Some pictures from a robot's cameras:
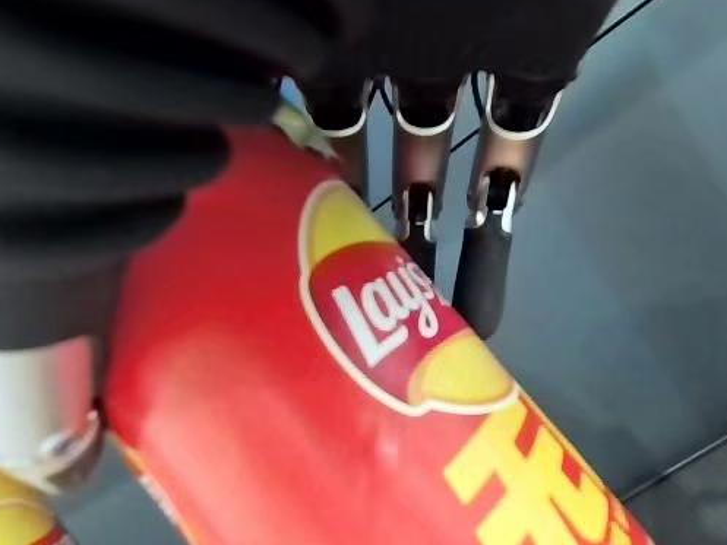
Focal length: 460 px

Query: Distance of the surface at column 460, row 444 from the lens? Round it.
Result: Depth: 7 cm.
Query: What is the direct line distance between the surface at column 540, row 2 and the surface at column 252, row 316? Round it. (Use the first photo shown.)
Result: Straight line: 6 cm.
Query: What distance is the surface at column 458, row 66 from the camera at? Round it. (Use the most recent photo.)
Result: 7 cm.
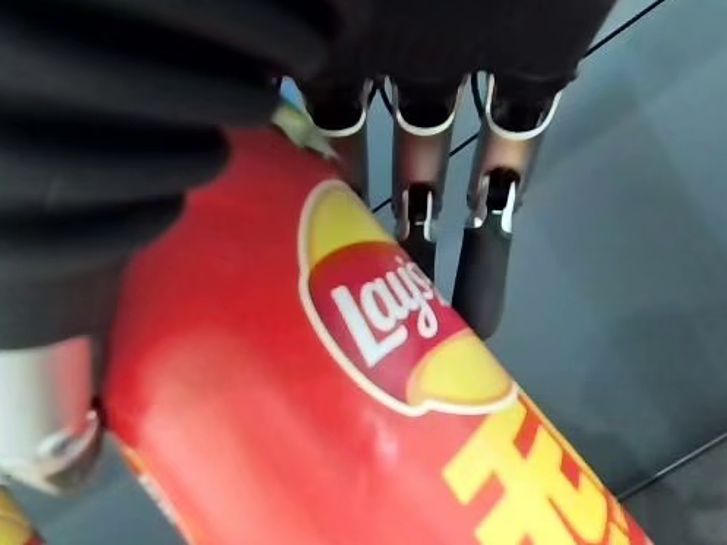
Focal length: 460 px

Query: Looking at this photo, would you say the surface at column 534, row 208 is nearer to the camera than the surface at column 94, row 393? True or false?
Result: false
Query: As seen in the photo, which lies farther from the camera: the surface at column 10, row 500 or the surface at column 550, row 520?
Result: It would be the surface at column 10, row 500.
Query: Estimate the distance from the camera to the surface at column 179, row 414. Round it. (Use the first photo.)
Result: Looks like 7 cm.
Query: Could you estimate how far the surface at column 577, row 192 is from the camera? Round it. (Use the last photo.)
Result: Its depth is about 28 cm.
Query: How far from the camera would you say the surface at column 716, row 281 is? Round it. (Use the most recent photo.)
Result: About 27 cm from the camera.
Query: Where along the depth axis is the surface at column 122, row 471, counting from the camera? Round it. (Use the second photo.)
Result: Close to 32 cm.
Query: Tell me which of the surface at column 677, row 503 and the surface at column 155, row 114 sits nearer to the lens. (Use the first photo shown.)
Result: Closer: the surface at column 155, row 114
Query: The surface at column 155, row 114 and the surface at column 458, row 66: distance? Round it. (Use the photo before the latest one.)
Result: Around 5 cm.
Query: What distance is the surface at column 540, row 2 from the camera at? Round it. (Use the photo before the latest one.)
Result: Roughly 6 cm from the viewpoint.
